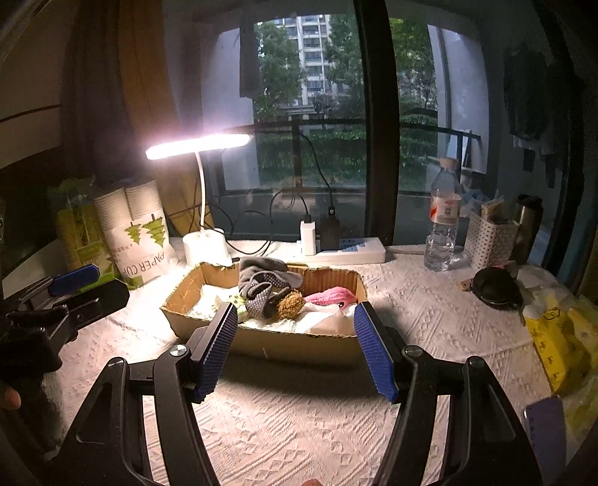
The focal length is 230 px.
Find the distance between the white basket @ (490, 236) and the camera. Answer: 0.329 m
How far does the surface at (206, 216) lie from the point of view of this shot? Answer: 0.568 m
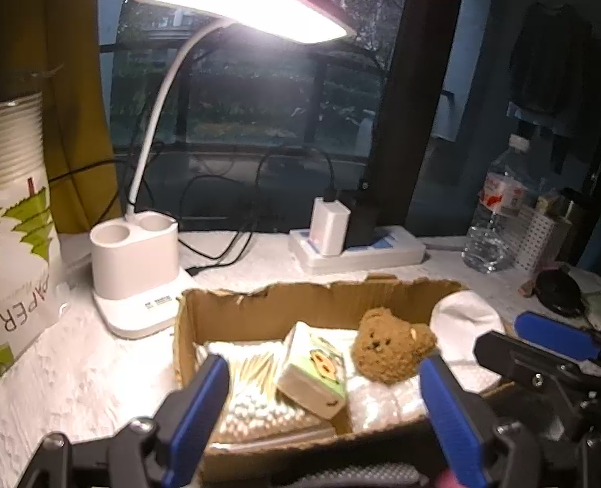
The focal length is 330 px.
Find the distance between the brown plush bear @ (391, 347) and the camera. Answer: 0.224 m
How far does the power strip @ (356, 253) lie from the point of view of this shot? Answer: 0.403 m
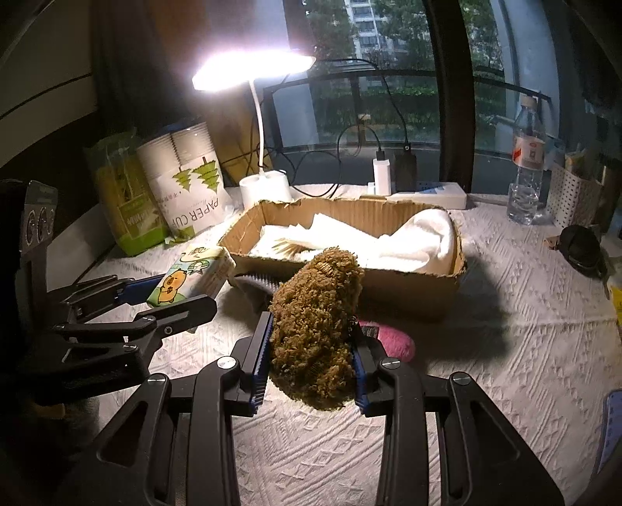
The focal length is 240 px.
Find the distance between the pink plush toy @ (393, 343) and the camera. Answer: 0.171 m
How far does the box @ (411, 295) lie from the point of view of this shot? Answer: 0.192 m
